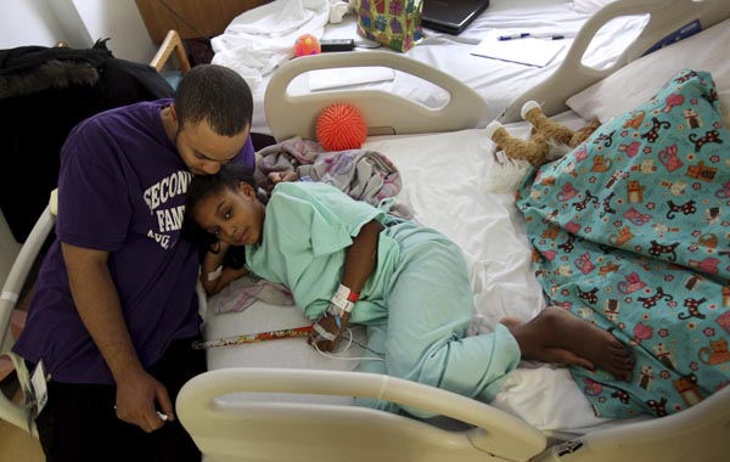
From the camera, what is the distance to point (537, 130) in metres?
1.72

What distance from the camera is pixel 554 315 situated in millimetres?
1151

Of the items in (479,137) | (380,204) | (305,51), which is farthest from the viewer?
(305,51)

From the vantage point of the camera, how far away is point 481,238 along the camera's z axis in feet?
4.88

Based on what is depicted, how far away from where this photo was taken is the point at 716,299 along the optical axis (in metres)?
1.03

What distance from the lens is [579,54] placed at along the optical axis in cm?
174

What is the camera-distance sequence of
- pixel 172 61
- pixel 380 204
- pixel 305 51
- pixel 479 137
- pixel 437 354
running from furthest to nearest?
pixel 172 61 > pixel 305 51 > pixel 479 137 > pixel 380 204 > pixel 437 354

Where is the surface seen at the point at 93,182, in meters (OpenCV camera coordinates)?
(-0.64, -0.11, 1.07)

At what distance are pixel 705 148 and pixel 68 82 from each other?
7.21 feet

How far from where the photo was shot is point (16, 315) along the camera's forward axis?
1848mm

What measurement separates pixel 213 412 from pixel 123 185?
587mm

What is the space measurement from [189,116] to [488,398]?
975 millimetres

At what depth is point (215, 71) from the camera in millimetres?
1054

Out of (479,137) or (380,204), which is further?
(479,137)

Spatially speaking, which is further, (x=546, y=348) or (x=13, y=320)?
(x=13, y=320)

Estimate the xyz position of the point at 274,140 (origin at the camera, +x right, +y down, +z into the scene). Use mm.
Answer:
(-428, -428, 2123)

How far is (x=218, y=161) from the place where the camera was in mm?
1122

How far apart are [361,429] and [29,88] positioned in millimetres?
1773

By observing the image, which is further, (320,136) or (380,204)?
(320,136)

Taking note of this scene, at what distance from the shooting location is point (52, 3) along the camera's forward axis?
7.94 feet

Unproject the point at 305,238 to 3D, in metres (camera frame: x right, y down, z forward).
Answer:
(-0.18, 0.02, 1.34)

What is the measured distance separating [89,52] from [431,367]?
1.86 meters

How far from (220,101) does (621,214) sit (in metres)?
1.12
